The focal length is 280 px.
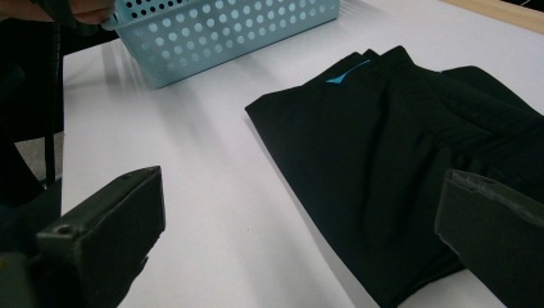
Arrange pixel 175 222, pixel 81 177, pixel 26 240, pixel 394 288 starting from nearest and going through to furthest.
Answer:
pixel 394 288
pixel 175 222
pixel 81 177
pixel 26 240

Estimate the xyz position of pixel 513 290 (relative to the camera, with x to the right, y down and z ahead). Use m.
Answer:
(0.054, 0.031, 0.062)

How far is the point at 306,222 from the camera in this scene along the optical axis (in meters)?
0.20

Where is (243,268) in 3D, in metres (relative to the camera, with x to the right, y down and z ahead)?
(-0.019, 0.075, 0.181)

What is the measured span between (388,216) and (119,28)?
0.954 feet

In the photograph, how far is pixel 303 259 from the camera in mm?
180

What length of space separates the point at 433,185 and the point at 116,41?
0.48m

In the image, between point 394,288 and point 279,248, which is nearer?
point 394,288

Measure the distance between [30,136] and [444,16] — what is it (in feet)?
4.76

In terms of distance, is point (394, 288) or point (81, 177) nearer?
point (394, 288)

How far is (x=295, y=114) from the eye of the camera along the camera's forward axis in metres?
0.25

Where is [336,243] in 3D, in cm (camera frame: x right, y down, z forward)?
(4.0, 5.5, 17.0)

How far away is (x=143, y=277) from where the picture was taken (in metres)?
0.19

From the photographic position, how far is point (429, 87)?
9.13 inches

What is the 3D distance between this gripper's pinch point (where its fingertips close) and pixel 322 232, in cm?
8.4

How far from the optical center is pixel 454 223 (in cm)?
7.7

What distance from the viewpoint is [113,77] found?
1.222 feet

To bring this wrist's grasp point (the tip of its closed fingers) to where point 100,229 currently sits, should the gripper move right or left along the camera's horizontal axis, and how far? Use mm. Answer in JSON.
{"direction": "left", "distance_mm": 42}

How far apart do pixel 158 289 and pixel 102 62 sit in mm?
362

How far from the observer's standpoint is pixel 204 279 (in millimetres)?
181

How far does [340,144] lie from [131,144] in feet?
0.67

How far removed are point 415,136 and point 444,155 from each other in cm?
3.0

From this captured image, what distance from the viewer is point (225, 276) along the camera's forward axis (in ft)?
0.59

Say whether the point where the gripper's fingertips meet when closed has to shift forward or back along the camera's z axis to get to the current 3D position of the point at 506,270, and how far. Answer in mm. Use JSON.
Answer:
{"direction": "back", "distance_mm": 49}

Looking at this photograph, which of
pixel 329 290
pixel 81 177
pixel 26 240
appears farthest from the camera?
pixel 26 240

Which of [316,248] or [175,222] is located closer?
[316,248]

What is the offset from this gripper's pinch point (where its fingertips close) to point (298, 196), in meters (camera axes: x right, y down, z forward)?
(0.011, 0.025, 0.092)
